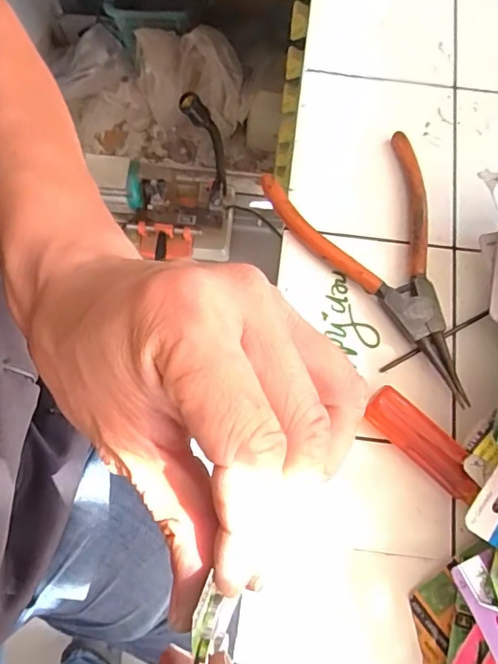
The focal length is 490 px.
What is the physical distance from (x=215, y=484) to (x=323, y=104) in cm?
28.1

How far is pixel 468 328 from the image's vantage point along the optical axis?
0.912 ft

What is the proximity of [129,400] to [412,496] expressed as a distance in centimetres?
17.6

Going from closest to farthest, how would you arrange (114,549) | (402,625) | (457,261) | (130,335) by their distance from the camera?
1. (130,335)
2. (402,625)
3. (457,261)
4. (114,549)

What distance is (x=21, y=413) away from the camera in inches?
11.06

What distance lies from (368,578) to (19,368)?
22.0 centimetres

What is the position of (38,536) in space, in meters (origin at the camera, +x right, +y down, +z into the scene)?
(-0.142, 0.138, 0.334)

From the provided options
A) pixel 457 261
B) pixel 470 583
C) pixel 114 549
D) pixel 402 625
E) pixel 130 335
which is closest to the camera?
pixel 130 335

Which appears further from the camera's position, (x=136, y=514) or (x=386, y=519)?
(x=136, y=514)

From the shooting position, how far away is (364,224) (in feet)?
0.98

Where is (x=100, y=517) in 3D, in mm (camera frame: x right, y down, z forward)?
(-112, 141, 375)

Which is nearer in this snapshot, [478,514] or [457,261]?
[478,514]

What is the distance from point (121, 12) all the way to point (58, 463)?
895 millimetres

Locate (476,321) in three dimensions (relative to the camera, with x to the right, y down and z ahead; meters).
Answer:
(0.127, -0.006, 0.276)

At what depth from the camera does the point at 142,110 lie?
1.08m

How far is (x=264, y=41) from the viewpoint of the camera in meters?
0.96

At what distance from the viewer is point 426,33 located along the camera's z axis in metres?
0.34

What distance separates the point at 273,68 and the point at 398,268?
0.81 metres

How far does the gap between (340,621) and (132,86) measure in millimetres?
1105

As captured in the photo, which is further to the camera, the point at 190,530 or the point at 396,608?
the point at 396,608

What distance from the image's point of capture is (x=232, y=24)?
95.2 centimetres

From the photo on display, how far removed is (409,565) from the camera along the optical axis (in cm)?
24.6

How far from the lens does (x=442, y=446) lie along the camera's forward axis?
9.60 inches
